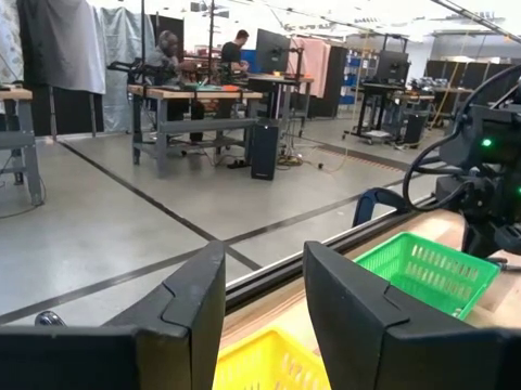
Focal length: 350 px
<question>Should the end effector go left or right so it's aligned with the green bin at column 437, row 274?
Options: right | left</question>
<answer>right</answer>
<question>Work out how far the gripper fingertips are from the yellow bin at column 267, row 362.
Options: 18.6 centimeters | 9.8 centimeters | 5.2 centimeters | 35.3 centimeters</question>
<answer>18.6 centimeters</answer>
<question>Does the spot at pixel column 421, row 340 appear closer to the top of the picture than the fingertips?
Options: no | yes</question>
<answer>no</answer>
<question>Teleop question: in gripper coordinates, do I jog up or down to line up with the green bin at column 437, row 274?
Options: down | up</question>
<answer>down</answer>
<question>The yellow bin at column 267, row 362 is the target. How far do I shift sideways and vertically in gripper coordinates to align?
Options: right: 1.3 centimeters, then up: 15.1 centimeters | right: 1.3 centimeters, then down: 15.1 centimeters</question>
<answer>right: 1.3 centimeters, then down: 15.1 centimeters</answer>
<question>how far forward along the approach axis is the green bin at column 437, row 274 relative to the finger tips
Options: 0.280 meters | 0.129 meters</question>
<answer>0.280 meters</answer>
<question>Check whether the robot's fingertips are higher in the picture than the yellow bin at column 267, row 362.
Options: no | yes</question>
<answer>yes</answer>
